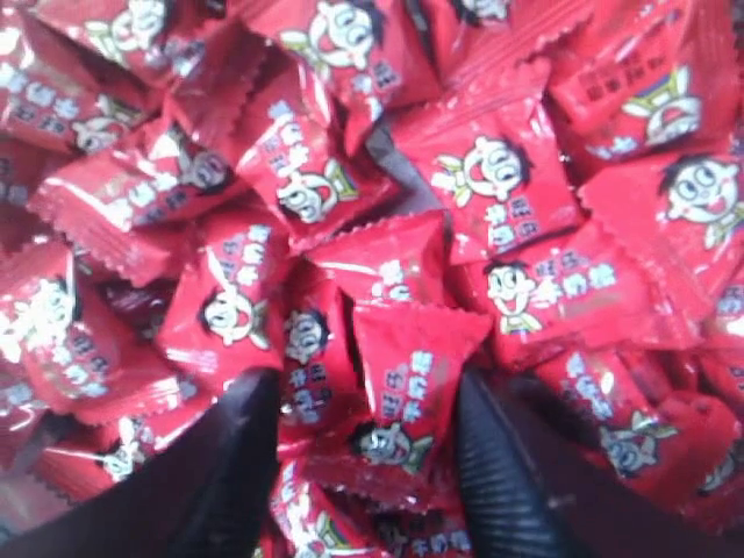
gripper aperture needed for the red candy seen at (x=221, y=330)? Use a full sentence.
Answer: Side to side, the width of the red candy seen at (x=221, y=330) is about 2.2 cm.
